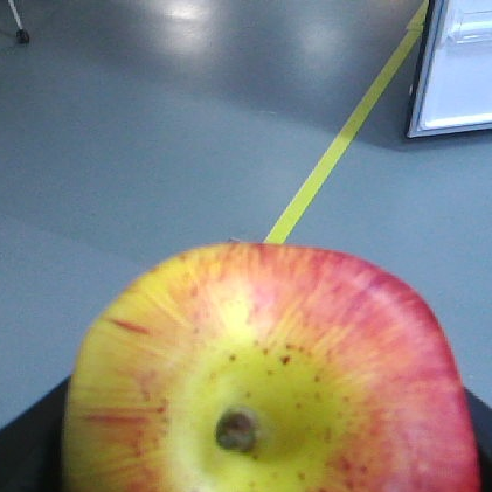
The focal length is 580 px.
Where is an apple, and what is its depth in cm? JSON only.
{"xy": [269, 406], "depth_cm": 9.0}
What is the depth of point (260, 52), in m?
2.449
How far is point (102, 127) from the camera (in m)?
2.111
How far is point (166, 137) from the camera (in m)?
2.064
